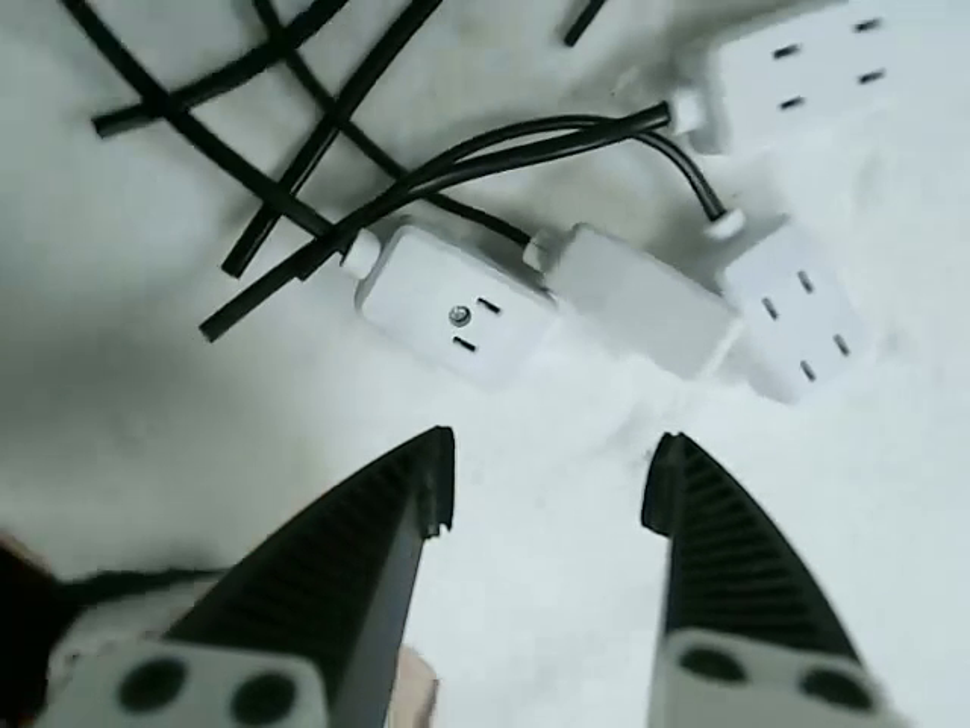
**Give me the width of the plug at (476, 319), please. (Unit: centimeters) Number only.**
2.9

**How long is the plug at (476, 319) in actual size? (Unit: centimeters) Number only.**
5.3

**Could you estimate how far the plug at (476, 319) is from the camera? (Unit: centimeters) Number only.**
17.6

